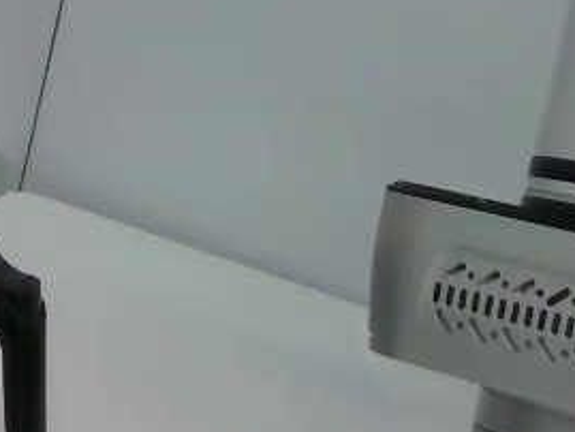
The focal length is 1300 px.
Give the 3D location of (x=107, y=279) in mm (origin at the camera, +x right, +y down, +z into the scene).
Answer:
(-115, 40, 830)

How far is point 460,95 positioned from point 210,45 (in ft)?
0.59

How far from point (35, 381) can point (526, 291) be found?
21.4 centimetres

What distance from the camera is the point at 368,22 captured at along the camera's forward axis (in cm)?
88.1

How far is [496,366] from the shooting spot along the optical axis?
1.213 feet

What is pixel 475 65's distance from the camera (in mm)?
869

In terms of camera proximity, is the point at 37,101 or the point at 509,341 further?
the point at 37,101

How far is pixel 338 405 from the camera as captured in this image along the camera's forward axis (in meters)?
0.74

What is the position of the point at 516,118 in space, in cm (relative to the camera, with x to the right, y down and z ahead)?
(15.2, -6.5, 87.0)

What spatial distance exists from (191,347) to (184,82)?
23.7cm

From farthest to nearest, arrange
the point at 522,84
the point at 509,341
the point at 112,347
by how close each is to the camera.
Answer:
the point at 522,84 > the point at 112,347 > the point at 509,341

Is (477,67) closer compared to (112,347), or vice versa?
(112,347)

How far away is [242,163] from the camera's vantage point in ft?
3.03

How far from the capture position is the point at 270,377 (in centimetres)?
75.1

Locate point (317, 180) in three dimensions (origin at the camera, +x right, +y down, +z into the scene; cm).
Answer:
(2.1, -2.5, 91.3)

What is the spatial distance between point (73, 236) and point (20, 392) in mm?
397

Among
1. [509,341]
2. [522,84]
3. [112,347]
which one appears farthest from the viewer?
[522,84]

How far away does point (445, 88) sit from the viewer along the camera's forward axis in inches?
34.55

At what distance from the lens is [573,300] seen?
0.36 m

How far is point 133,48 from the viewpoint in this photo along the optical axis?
92.7 centimetres

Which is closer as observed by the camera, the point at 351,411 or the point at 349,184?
the point at 351,411

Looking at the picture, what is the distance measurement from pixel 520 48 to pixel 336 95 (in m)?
0.13

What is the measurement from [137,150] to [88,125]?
0.138 feet
